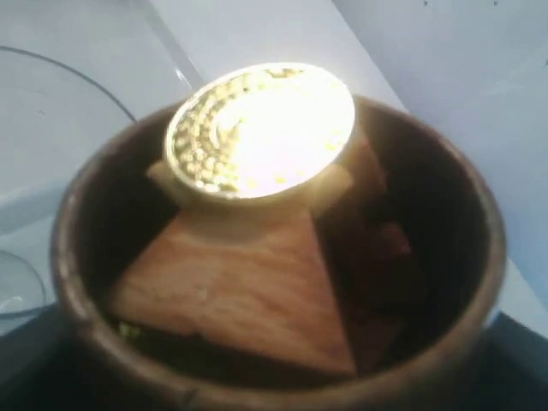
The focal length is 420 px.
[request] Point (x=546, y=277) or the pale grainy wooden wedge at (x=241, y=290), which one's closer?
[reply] The pale grainy wooden wedge at (x=241, y=290)
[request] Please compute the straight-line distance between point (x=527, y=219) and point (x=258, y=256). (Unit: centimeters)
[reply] 61.5 centimeters
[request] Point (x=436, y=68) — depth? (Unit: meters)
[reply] 0.618 meters
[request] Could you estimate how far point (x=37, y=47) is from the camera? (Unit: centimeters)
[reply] 33.9 centimeters
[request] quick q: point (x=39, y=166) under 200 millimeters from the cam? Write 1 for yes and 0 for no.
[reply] 0
